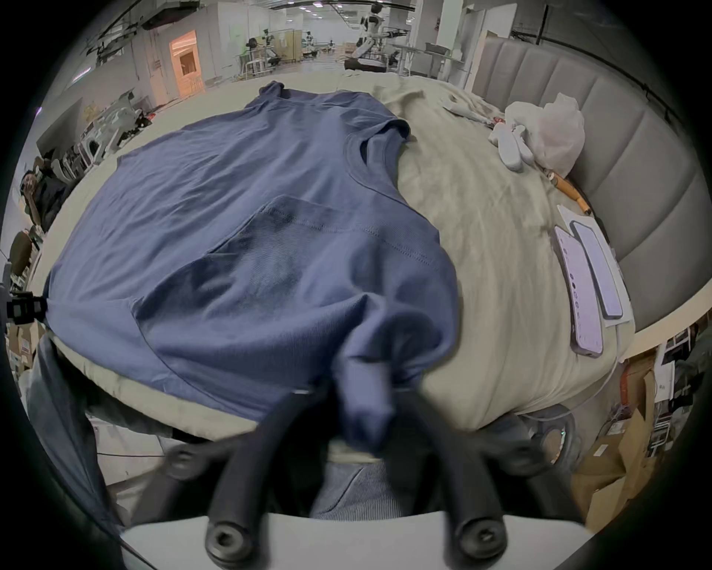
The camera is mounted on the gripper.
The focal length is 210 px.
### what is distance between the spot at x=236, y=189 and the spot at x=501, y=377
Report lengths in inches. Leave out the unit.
11

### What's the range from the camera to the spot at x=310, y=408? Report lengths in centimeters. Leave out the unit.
7

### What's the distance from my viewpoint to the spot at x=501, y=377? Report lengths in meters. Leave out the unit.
0.12

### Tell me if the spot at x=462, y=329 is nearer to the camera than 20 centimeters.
yes

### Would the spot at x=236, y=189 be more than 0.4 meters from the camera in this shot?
no

